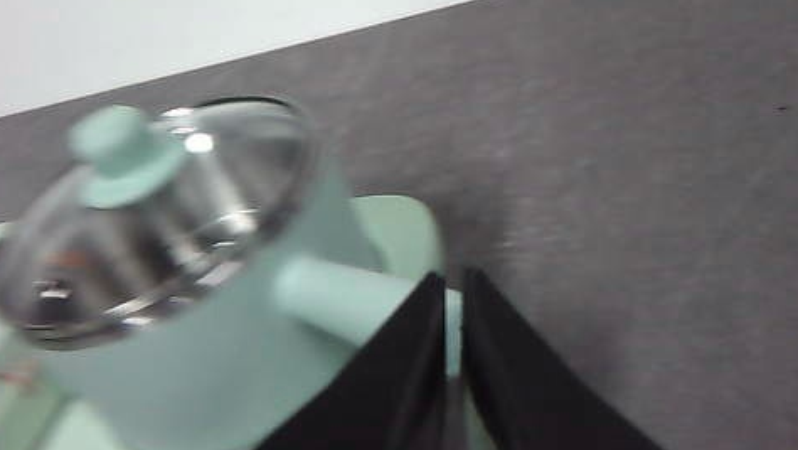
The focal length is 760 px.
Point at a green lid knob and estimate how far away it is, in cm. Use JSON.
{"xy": [135, 159], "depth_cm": 32.5}
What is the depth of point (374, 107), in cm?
65.7
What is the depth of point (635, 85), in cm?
55.5
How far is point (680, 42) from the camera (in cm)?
58.4
